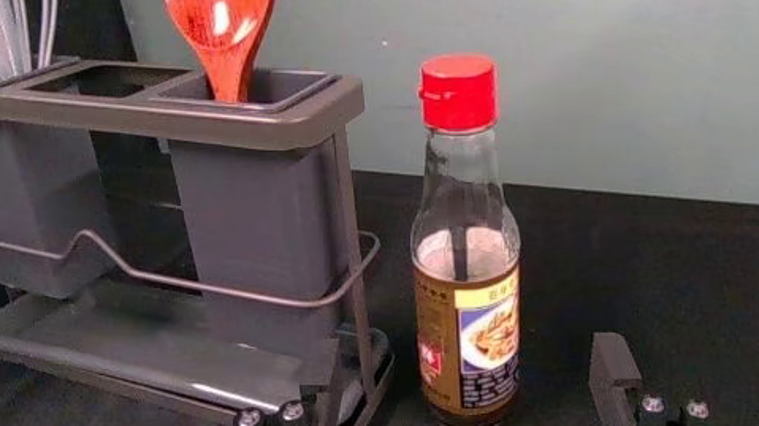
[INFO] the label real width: 4.4cm
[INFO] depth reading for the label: 26.2cm
